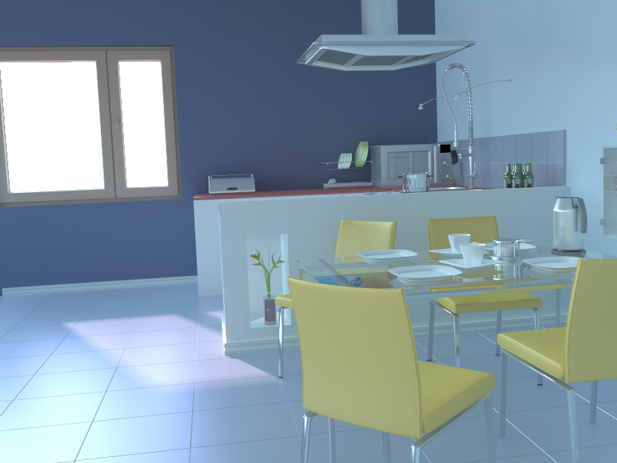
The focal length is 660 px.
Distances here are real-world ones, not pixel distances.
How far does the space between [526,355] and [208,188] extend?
3875 millimetres

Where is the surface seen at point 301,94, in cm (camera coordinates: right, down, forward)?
(-6, -117, 559)

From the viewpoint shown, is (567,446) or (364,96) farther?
(364,96)

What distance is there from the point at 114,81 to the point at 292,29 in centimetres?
152

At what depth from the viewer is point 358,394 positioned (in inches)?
64.3

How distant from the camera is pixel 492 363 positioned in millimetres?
3132

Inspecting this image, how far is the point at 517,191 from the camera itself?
3639 millimetres

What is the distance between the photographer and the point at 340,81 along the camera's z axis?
5634mm

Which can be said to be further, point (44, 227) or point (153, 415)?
point (44, 227)

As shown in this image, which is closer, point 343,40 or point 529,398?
point 529,398

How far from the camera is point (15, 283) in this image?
17.7 ft

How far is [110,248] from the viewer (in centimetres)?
549

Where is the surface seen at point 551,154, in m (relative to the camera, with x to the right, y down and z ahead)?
(1.44, -0.46, 3.85)

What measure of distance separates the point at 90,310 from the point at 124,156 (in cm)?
141

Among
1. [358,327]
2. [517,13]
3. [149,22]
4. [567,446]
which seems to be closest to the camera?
[358,327]

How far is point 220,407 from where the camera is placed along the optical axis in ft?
8.95

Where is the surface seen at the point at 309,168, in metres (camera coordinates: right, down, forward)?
(0.01, -0.54, 5.67)

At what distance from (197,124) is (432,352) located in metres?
3.05

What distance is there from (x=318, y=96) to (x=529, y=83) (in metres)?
2.02

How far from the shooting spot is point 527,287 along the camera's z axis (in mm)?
2168

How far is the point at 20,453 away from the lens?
2.38 meters

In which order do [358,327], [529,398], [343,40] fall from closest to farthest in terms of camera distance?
[358,327] < [529,398] < [343,40]

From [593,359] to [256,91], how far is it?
4170 mm
